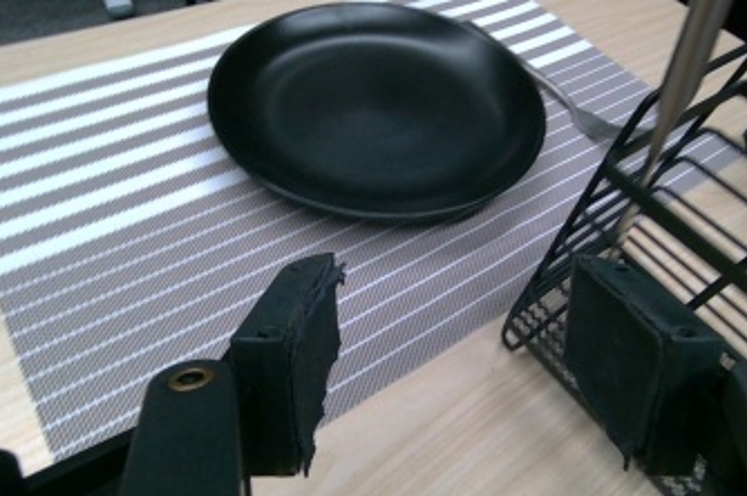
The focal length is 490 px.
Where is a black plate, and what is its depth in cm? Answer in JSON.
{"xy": [376, 106], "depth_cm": 32.8}
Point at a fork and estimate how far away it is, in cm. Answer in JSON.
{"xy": [591, 126], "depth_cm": 35.1}
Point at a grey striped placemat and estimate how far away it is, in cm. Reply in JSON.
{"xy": [108, 213], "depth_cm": 26.5}
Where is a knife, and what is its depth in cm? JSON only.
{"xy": [683, 79], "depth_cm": 12.0}
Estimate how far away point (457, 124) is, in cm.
32.6
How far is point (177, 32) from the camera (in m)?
0.36
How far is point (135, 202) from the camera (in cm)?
27.2
